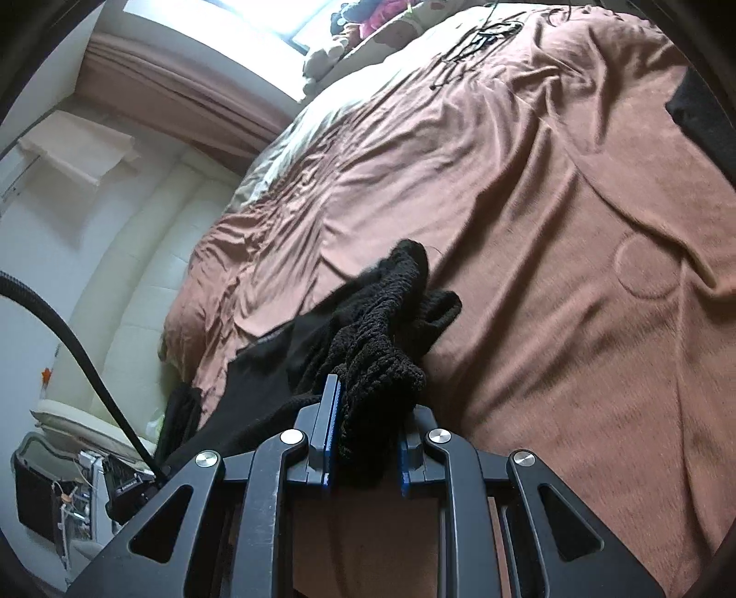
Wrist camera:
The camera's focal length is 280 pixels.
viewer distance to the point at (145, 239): 0.896 meters.
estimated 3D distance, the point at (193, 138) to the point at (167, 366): 1.051 meters.
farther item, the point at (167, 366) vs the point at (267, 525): The point at (167, 366).
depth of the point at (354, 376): 0.109 meters.
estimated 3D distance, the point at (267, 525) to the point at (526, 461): 0.069 meters.
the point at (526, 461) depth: 0.068 meters.
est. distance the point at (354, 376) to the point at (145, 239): 1.218 meters.
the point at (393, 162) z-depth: 0.364 meters.
